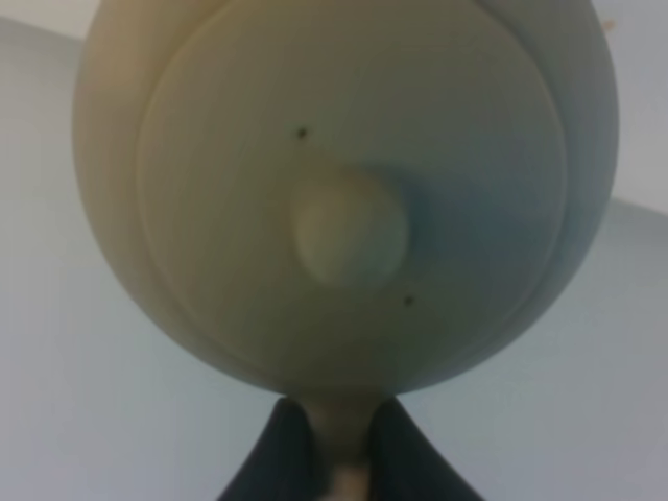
What is the direct line distance between the spot at (599, 429) and the beige teapot at (344, 124)? Roughly is fine.
Answer:
Roughly 25 centimetres
is the beige teapot at (344, 124) behind the spot at (666, 100) depth-wise
Answer:
No
Compute the depth of the spot at (565, 389) in camera coordinates. Roughly is fine.
Answer:
Roughly 29 centimetres
Please report the distance between the lens and the spot at (263, 149). Roughly is fine.
Answer:
Roughly 9 centimetres
How far from the camera would you say the spot at (231, 428) is? Roughly is fine.
Answer:
Roughly 26 centimetres
Report the depth value at the spot at (599, 429). Roughly is fine.
Answer:
Roughly 29 centimetres
